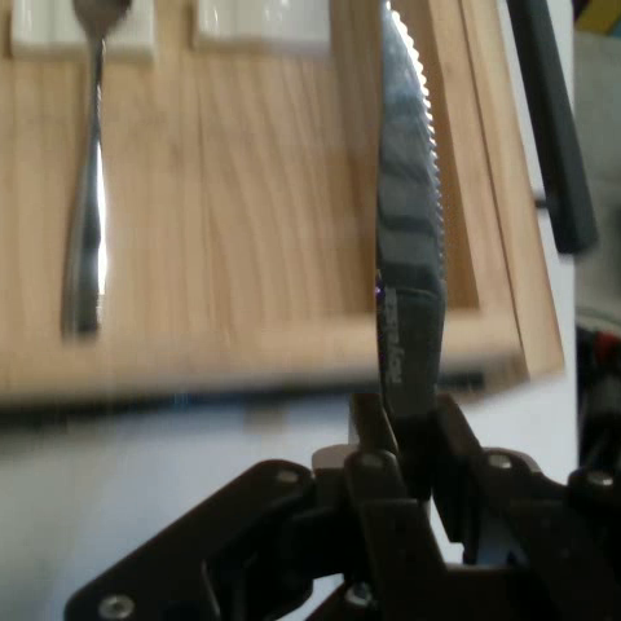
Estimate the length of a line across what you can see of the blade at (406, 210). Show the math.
True size ≈ 1.4 cm
Endpoints: (378, 210), (441, 210)
Apparent size = 441 - 378 = 63 px
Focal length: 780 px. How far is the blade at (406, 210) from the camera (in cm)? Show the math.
Depth = focal length × true size / apparent size = 780 × 1.4 / 63 = 17.3 cm
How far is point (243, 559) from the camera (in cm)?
12.2
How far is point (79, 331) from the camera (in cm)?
39.2
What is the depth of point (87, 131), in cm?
41.6
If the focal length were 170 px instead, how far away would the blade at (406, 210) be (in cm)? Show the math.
Depth = focal length × true size / apparent size = 170 × 1.4 / 63 = 3.8 cm
